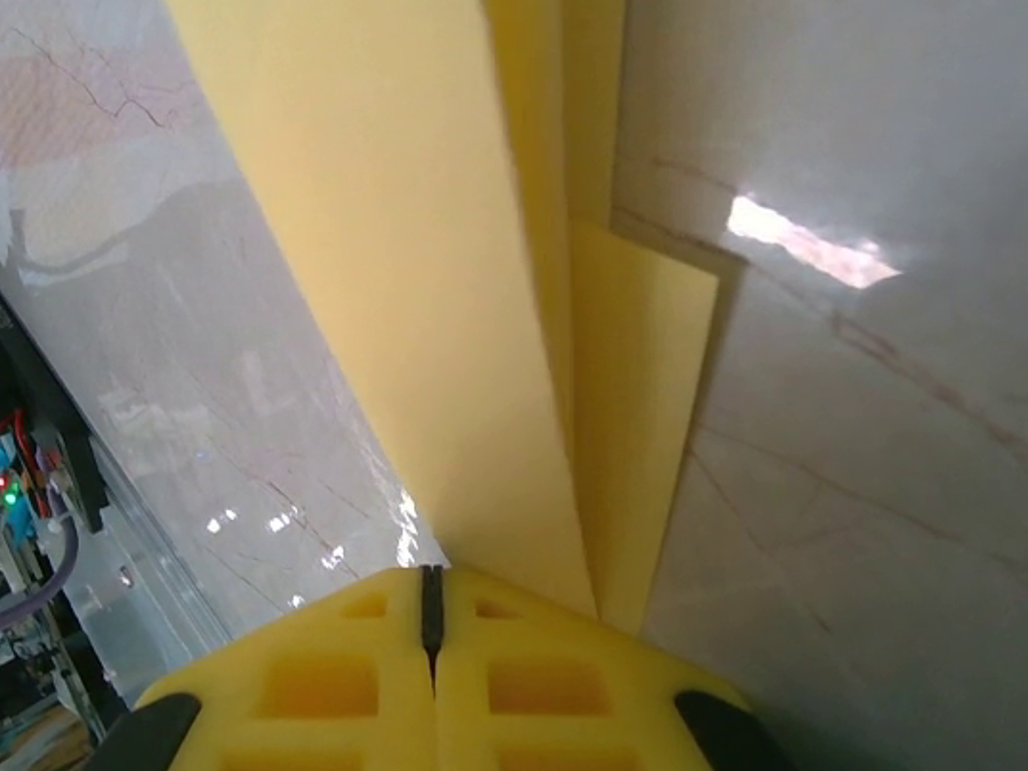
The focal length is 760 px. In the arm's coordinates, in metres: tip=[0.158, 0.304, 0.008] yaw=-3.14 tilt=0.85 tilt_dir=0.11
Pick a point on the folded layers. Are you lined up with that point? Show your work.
Folded layers: pixel (396, 210)
Spot straight below the gripper: (464, 590)
Gap right in the picture ≈ -0.001 m
Gap up in the picture ≈ 0.054 m
Picture right, in the arm's axes = (cos(yaw), sin(yaw)) = (cos(-3.14), sin(-3.14)) = (-1.000, -0.002)
Picture up, in the arm's axes = (-sin(yaw), cos(yaw)) = (0.002, -1.000)
Move = gap right × picture right + gap up × picture up = -0.001 × (-1.000, -0.002) + 0.054 × (0.002, -1.000) = (0.001, -0.054) m
New position = tip + move = (0.158, 0.304) + (0.001, -0.054) = (0.159, 0.250) m
Length of the move = √(0.001² + (-0.054)²) = 0.054 m
Lined up (within 0.02 m)? 0.054 ≥ 0.02, so no
